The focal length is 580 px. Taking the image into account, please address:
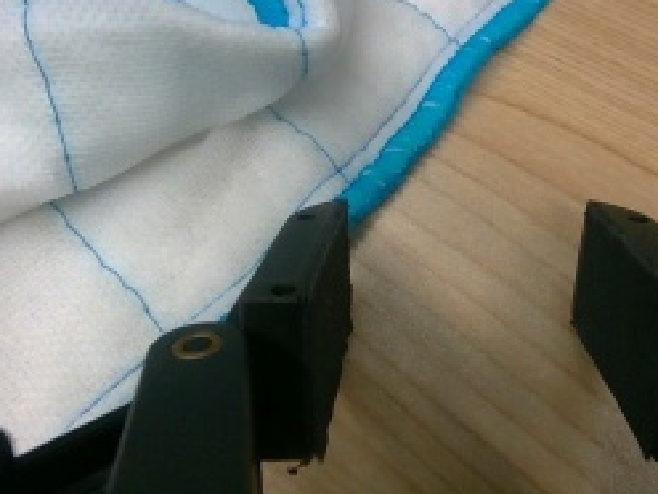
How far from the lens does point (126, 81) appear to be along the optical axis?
0.359ft

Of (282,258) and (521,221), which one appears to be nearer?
(282,258)

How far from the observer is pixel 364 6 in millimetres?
145

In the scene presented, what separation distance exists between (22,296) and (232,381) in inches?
2.94

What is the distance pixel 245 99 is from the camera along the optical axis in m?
0.123

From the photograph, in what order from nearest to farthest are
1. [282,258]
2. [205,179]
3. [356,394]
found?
[282,258] → [356,394] → [205,179]

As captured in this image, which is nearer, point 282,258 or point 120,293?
point 282,258

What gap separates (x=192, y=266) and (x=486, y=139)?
6.7cm

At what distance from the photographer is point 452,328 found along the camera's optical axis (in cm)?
10.6

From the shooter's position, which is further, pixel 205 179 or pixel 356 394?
pixel 205 179

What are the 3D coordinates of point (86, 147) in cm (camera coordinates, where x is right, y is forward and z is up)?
(-4.4, 11.3, 1.9)

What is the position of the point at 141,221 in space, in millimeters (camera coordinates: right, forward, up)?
(-38, 124, 5)

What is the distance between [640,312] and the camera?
0.226 feet

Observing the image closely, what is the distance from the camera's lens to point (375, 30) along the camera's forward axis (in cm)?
14.1

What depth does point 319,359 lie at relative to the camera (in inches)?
2.94

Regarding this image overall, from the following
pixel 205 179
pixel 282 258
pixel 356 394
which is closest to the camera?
pixel 282 258

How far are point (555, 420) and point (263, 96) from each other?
0.282ft

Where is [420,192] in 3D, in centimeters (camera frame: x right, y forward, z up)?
(1.9, 12.0, 1.1)

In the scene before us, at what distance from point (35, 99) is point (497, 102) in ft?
0.303

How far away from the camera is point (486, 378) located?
10.1 centimetres

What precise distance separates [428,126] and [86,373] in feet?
0.272

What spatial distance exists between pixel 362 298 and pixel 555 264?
1.52 inches

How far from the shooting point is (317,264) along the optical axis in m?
0.076
